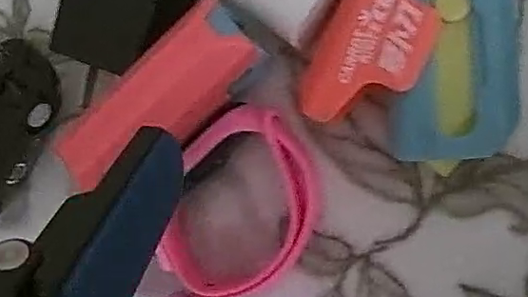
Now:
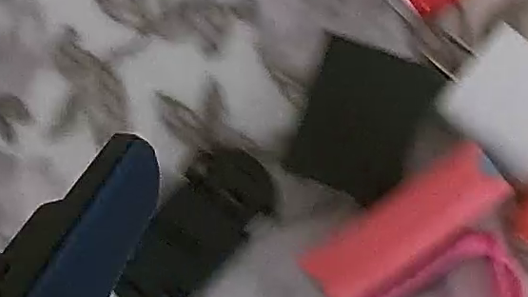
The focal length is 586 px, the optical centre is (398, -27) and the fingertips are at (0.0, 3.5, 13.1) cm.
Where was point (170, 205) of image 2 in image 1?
out of view
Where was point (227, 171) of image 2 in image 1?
[13, 63]
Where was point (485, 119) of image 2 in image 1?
out of view
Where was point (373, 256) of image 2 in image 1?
[104, 130]
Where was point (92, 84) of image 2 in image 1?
out of view
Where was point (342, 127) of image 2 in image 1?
[100, 1]
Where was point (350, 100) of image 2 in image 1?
out of view
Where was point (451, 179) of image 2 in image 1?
[183, 38]
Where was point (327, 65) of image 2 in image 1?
out of view
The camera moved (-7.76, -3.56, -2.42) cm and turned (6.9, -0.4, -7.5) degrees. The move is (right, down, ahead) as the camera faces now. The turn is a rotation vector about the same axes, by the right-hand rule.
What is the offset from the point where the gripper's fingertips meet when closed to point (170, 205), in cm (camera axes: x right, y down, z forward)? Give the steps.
Match in image 1: out of view, so can't triangulate
Depth ≈ 18.3 cm
Right of the camera ≈ -8.0 cm
Down from the camera ≈ 8.1 cm
Offset = (right, down, depth) − fingertips = (-8.0, 8.1, 18.3) − (0.0, 3.5, 13.1) = (-8.0, 4.6, 5.2) cm
Is that point where the fingertips would close? no
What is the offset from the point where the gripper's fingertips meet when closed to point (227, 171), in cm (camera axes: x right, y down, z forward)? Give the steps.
Match in image 1: (13, 63)
Lens distortion: too large to triangulate
Depth ≈ 19.2 cm
Right of the camera ≈ -6.0 cm
Down from the camera ≈ 7.0 cm
Offset = (right, down, depth) − fingertips = (-6.0, 7.0, 19.2) − (0.0, 3.5, 13.1) = (-6.0, 3.5, 6.1) cm
Is that point where the fingertips would close? no
